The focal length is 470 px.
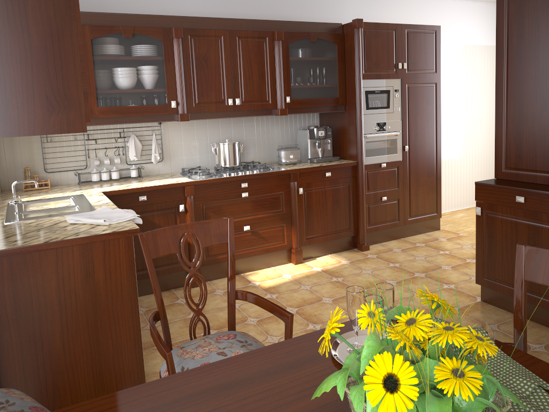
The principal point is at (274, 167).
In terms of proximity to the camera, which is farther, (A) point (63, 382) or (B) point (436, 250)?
(B) point (436, 250)

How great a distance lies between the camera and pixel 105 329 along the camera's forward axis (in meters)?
2.12

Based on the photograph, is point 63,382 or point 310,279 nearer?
point 63,382

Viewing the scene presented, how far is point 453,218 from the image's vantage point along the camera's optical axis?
5.31 meters

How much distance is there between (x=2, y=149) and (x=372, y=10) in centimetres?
363

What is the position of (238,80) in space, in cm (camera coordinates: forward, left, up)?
(377, 29, 70)

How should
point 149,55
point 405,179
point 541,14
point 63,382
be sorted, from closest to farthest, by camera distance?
point 63,382 < point 541,14 < point 149,55 < point 405,179

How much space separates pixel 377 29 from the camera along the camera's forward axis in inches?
166

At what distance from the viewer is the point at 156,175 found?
391 centimetres

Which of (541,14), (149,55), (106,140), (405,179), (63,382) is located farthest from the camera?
(405,179)

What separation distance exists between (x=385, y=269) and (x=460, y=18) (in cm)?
331

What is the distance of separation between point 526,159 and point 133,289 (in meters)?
2.34

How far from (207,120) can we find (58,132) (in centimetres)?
223

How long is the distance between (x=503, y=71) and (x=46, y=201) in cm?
295

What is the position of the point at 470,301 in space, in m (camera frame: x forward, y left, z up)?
(3.11, -1.29, -0.87)

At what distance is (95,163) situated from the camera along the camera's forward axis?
12.2 ft

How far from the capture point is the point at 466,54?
5569 millimetres

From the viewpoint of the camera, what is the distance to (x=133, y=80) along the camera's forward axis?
134 inches

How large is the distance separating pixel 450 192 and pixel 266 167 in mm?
2760

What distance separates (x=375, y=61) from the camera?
13.9 feet

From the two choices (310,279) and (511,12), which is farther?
(310,279)

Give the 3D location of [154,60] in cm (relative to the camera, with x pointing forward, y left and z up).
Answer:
(346, 87, 79)

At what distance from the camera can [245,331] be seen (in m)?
2.85
